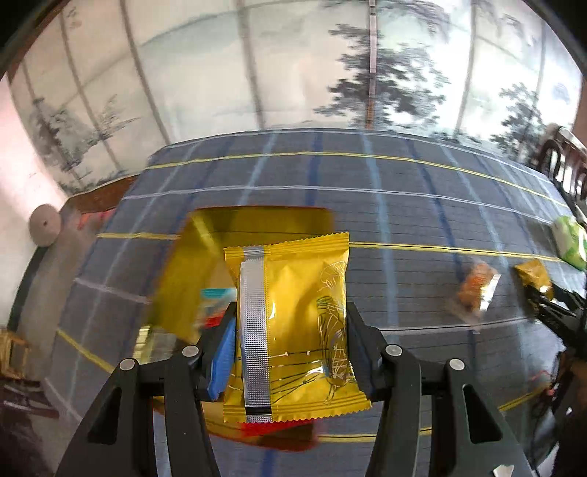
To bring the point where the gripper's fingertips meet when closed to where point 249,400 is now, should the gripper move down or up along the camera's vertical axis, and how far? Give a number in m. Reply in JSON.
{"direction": "down", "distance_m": 0.035}

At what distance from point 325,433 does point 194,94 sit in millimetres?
1154

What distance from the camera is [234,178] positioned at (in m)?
0.383

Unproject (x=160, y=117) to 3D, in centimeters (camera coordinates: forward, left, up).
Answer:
(82.7, 64.2, 64.0)

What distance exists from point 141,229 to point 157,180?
154mm

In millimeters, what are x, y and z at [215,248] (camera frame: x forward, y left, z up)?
(290, 102, 2)

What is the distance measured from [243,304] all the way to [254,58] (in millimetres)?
977

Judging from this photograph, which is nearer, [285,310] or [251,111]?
[285,310]

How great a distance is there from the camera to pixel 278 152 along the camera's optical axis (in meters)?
0.422

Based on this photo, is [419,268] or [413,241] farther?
[413,241]

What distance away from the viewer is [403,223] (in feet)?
0.935

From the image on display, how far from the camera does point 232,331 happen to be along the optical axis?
0.309 ft

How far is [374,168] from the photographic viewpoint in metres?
0.364

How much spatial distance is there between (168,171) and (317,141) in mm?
341

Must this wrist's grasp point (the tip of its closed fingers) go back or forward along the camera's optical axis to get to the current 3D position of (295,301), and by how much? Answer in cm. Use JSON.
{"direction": "back", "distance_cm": 2.3}

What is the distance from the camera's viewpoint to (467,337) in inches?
7.13

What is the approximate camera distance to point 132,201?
0.391 m

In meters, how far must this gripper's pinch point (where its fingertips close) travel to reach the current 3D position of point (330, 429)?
0.133

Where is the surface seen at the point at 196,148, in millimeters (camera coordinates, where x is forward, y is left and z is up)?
(487, 239, 250)

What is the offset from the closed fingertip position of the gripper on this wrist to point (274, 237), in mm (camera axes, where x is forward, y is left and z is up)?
(156, 22, 50)

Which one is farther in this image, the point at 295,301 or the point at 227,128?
the point at 227,128

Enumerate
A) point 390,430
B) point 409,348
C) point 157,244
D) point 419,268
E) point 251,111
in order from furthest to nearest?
point 251,111
point 157,244
point 419,268
point 409,348
point 390,430

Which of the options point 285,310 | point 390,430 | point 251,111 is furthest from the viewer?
point 251,111

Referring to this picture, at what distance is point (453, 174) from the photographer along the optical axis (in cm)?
34.8

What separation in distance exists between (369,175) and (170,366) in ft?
1.239

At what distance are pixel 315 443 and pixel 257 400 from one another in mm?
124

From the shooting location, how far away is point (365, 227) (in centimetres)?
28.7
